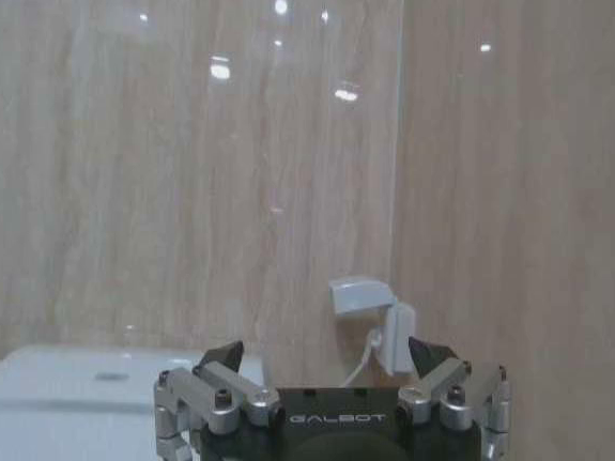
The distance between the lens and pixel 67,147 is 70.0 cm.
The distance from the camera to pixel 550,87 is 34.5 cm.
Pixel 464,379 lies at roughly 14.7 cm from the camera.
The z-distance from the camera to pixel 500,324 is 39.7 cm.
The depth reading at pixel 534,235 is 35.2 cm.
